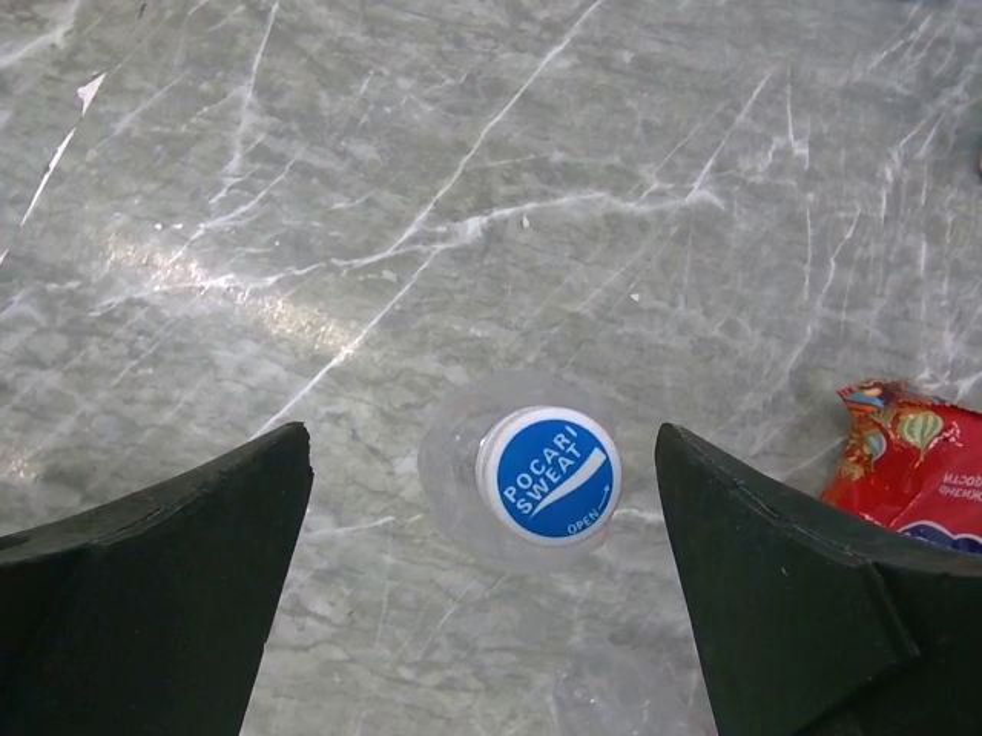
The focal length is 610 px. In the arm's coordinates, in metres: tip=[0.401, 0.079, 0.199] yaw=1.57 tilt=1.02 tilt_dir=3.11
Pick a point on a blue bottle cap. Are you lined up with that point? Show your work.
Blue bottle cap: at (547, 471)
Going straight down, the gripper lands at: (480, 439)
Error right in the image: about 0.012 m
Error up in the image: about -0.006 m
Image right, in the arm's axes = (cos(yaw), sin(yaw)) = (cos(1.57), sin(1.57)) = (0.001, 1.000)
Image up, in the arm's axes = (-sin(yaw), cos(yaw)) = (-1.000, 0.001)
Move = error right * image right + error up * image up = 0.012 * (0.001, 1.000) + (-0.006) * (-1.000, 0.001) = (0.006, 0.012) m
Goal = tip + move = (0.401, 0.079) + (0.006, 0.012) = (0.407, 0.091) m
Length of the move = sqrt(0.006^2 + 0.012^2) = 0.013 m
Lined up (within 0.02 m)? 0.013 < 0.02, so yes
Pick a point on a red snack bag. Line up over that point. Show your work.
Red snack bag: at (909, 476)
Going straight down, the gripper lands at: (480, 439)
Error right in the image: about 0.211 m
Error up in the image: about -0.014 m
Image right, in the arm's axes = (cos(yaw), sin(yaw)) = (cos(1.57), sin(1.57)) = (0.001, 1.000)
Image up, in the arm's axes = (-sin(yaw), cos(yaw)) = (-1.000, 0.001)
Move = error right * image right + error up * image up = 0.211 * (0.001, 1.000) + (-0.014) * (-1.000, 0.001) = (0.014, 0.211) m
Goal = tip + move = (0.401, 0.079) + (0.014, 0.211) = (0.415, 0.290) m
Length of the move = sqrt(0.014^2 + 0.211^2) = 0.211 m
Lined up before moving (within 0.02 m)? 0.211 >= 0.02, so no
